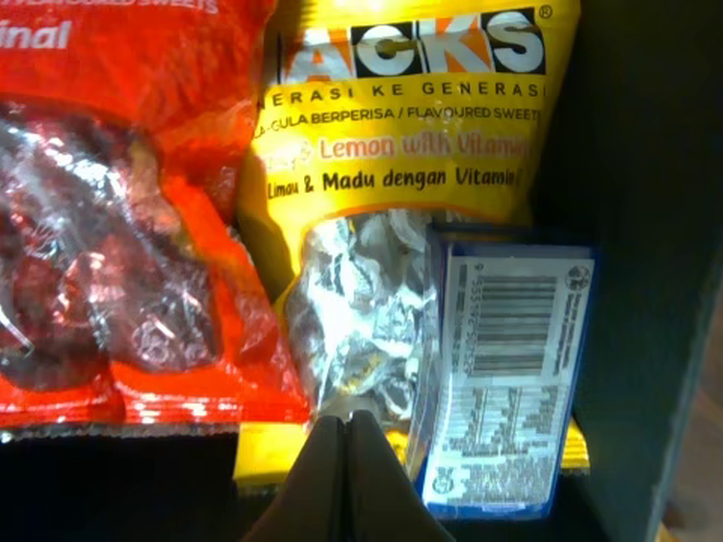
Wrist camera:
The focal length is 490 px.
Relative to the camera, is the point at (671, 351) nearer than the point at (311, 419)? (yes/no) yes
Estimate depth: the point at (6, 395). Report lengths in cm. 12.3
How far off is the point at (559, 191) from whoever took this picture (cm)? 14.6
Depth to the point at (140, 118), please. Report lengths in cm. 9.9
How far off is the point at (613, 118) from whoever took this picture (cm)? 12.5
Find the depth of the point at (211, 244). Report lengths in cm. 12.1
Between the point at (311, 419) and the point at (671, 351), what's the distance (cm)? 9.6
